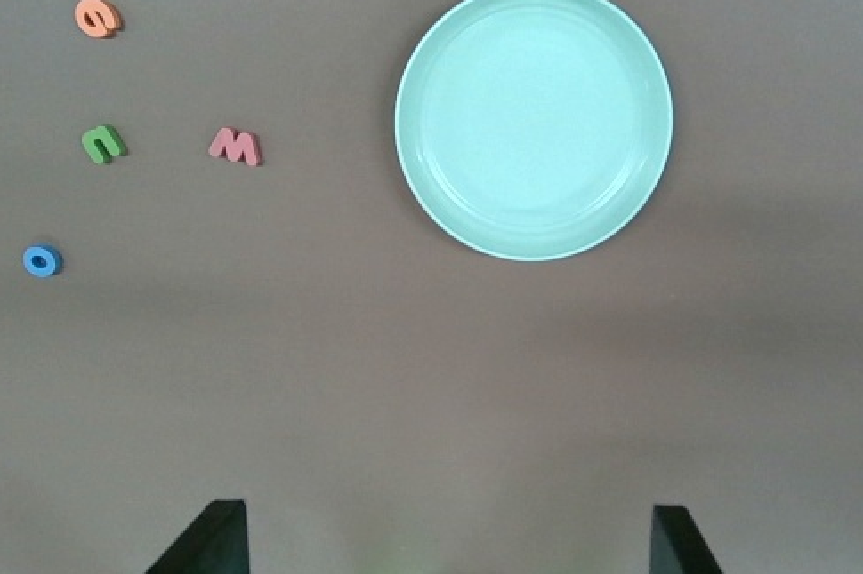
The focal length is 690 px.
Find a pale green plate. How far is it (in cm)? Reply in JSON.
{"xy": [534, 121], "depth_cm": 50.7}
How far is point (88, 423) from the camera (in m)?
0.597
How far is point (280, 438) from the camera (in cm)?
60.6
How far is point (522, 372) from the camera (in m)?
0.587
